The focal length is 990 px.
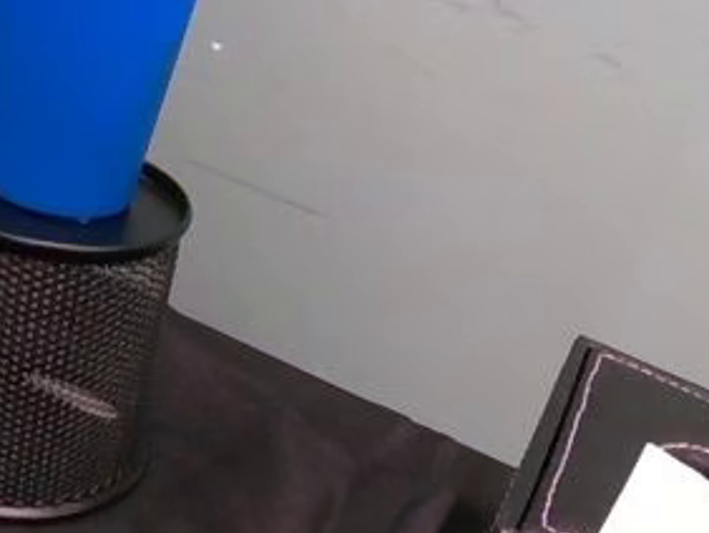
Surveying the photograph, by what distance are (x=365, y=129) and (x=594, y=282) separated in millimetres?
195

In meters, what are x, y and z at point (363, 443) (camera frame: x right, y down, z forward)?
(0.004, 0.073, 0.400)

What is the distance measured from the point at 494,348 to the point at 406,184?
13.7 cm

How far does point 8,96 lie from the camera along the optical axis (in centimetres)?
27.3

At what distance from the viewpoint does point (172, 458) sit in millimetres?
355

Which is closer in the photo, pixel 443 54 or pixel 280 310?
pixel 443 54

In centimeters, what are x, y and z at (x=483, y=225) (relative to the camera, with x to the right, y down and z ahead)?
(9.2, -2.8, 70.8)

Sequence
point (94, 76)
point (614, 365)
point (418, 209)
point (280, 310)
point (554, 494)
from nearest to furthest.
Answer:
point (554, 494), point (94, 76), point (614, 365), point (418, 209), point (280, 310)

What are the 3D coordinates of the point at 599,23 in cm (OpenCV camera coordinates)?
(15.6, -15.3, 64.3)

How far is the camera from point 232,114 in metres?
0.747

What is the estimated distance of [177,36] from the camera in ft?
0.916

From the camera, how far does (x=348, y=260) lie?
0.752m

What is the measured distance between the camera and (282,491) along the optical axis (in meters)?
0.356

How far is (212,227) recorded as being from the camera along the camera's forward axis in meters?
0.782

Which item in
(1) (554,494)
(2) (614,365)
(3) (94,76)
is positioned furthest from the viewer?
(2) (614,365)

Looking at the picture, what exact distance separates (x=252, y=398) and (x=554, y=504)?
210 mm

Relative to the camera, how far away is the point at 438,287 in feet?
2.413

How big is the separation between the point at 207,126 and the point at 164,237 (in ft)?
1.572

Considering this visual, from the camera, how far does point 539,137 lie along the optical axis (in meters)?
0.677

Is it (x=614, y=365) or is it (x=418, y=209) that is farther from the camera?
(x=418, y=209)

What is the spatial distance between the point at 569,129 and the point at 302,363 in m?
0.279

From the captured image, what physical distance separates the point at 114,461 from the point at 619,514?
17.1 cm

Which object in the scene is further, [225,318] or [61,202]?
[225,318]
